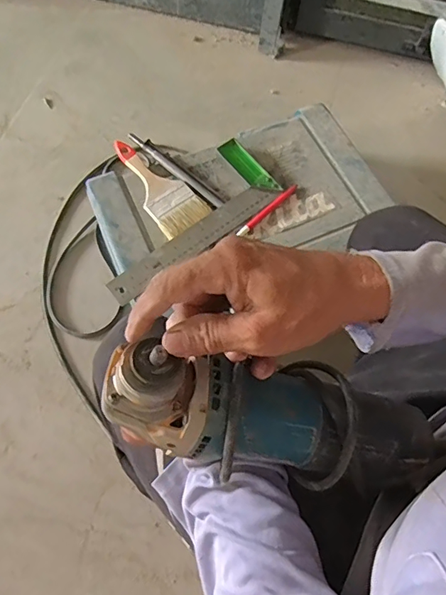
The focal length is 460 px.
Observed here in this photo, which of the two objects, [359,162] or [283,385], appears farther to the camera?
[359,162]

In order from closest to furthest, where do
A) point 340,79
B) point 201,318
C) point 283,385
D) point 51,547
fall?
point 201,318
point 283,385
point 51,547
point 340,79

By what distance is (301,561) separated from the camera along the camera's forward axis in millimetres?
322

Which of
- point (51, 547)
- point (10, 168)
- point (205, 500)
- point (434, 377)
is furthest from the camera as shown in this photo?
point (10, 168)

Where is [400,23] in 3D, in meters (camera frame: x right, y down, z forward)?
(0.350, -0.541, 0.913)

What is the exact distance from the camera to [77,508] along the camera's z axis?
64.0 cm

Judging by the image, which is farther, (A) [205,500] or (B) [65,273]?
(B) [65,273]

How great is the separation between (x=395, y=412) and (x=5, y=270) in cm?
66.4

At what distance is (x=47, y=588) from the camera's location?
1.958ft

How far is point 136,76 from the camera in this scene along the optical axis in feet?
3.122

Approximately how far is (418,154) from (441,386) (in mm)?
612

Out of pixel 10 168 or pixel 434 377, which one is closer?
pixel 434 377

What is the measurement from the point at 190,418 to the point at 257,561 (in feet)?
0.400

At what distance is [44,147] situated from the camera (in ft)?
2.840

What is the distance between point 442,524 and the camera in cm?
27.6

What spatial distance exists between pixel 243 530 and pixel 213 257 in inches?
8.17

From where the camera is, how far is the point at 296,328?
0.259 m

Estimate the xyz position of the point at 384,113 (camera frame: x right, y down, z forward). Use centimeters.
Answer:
(33.7, -38.3, 96.3)

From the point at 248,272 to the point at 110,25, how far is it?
3.200 ft

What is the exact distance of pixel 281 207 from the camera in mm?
714

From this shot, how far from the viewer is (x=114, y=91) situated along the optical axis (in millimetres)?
937

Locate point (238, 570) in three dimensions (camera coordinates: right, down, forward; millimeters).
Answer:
(11, 192, 325)

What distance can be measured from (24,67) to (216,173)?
1.752 ft
